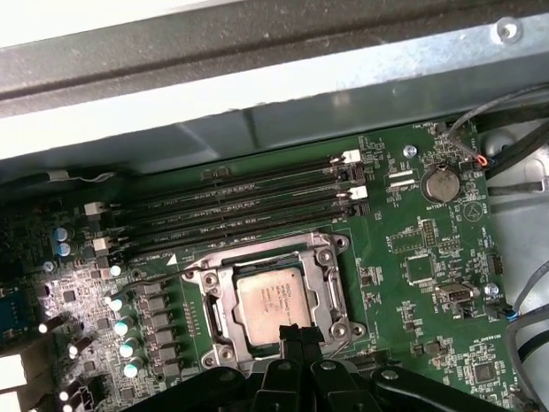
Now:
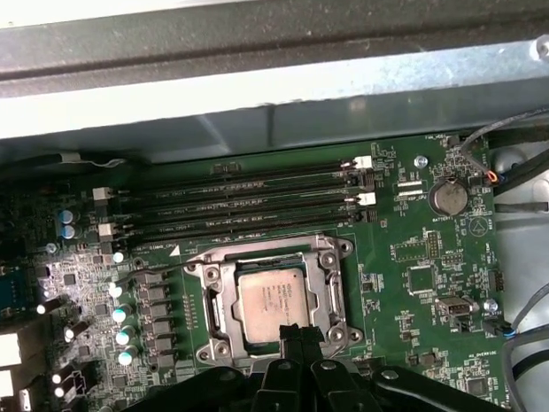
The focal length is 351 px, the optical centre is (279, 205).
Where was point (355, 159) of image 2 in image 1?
[343, 154]
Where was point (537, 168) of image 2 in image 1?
[528, 148]
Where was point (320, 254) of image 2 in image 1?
[317, 252]
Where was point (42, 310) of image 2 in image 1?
[44, 329]
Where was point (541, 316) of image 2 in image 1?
[543, 296]
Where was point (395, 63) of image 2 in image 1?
[356, 58]
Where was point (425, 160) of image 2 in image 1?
[414, 149]
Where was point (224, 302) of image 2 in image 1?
[224, 307]
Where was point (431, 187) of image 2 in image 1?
[423, 175]
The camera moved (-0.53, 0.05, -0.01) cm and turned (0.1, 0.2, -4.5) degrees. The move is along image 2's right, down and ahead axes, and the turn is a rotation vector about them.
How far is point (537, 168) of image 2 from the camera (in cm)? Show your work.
In image 1: (528, 148)
Lens distortion: small
Corrected for the turn = (528, 148) rotated by (-0.1, -0.2, 4.5) degrees = (530, 168)
Parallax in x = 530 − 537 = -7 px, too small to triangulate
Depth ≈ 22.1 cm
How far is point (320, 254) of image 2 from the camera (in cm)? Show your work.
In image 1: (317, 252)
Lens distortion: small
Corrected for the turn = (317, 252) rotated by (-0.1, -0.2, 4.5) degrees = (312, 255)
Parallax in x = 312 − 320 = -8 px, too small to triangulate
Depth ≈ 20.9 cm
